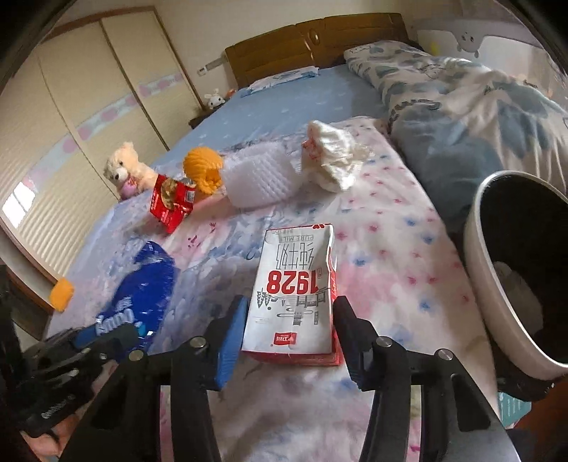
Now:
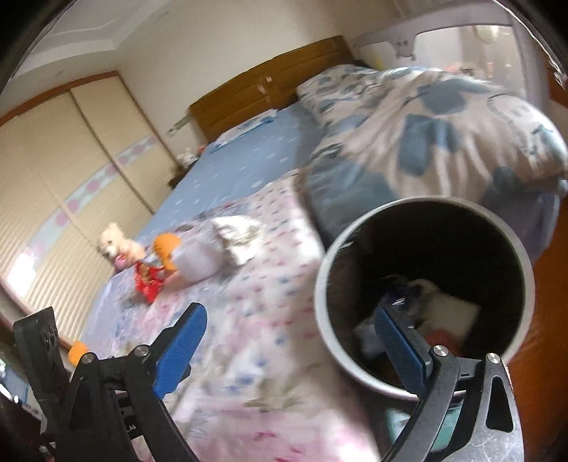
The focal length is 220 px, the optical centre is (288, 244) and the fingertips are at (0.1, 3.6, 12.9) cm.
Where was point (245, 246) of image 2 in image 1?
[344, 170]
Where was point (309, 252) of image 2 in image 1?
[426, 197]
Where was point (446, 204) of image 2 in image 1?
[553, 194]
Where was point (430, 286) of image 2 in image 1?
[508, 271]
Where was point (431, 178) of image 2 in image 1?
[529, 164]
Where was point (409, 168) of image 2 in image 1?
[513, 146]
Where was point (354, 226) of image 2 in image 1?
[489, 179]
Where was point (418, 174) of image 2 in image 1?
[519, 155]
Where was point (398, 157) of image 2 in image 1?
[501, 133]
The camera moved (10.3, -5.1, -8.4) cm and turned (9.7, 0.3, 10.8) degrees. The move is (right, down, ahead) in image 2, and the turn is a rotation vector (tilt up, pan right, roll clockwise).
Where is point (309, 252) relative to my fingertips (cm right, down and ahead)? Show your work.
In image 1: (426, 197)
Lens distortion: too large to triangulate
Depth ≈ 27.1 cm
Right of the camera = (x − centre x) × depth / focal length = (309 − 288) × 27.1 / 220 = 2.6 cm
Down from the camera = (y − centre y) × depth / focal length = (252 − 244) × 27.1 / 220 = 1.0 cm
Offset = (right, down, depth) − fingertips = (2.6, 1.0, 27.1) − (0.1, 3.6, 12.9) = (2.5, -2.6, 14.2) cm
Between the fingers? no
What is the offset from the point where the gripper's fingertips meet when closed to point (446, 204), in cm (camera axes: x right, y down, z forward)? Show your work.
In image 1: (553, 194)
Lens distortion: too large to triangulate
Depth ≈ 19.2 cm
Right of the camera ≈ 17.2 cm
Down from the camera ≈ -4.3 cm
Offset = (right, down, depth) − fingertips = (17.2, -4.3, 19.2) − (0.1, 3.6, 12.9) = (17.1, -7.9, 6.3) cm
Between the fingers? no
